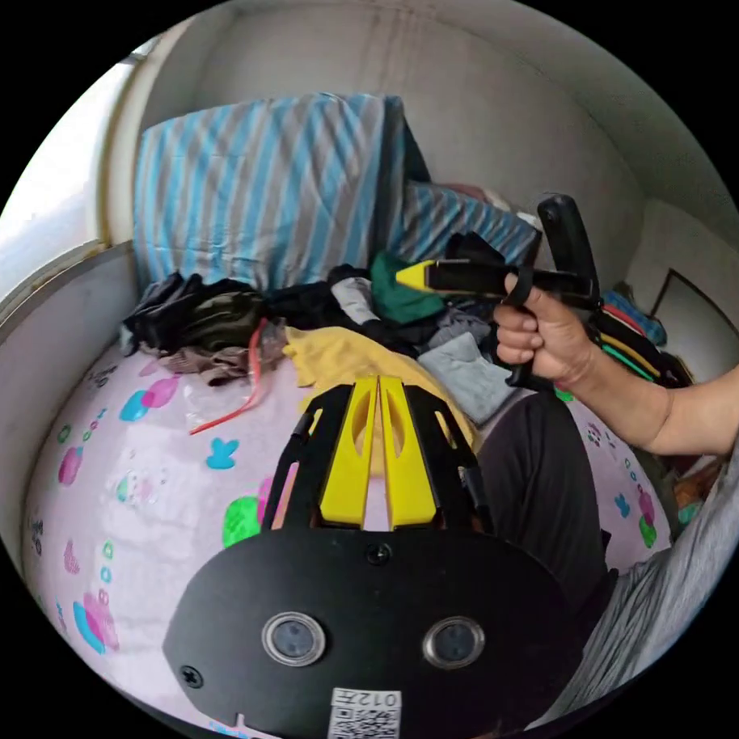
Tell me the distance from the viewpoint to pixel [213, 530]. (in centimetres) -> Approximately 33.7 centimetres.
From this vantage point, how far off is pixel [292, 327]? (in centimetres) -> Estimated at 94.3 centimetres.
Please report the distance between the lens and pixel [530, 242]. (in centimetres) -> The camera is 118.8 centimetres from pixel [530, 242].
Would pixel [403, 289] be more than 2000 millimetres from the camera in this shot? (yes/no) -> no
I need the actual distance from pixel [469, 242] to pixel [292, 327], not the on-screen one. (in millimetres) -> The distance is about 1017 millimetres.
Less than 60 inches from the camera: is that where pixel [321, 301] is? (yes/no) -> yes
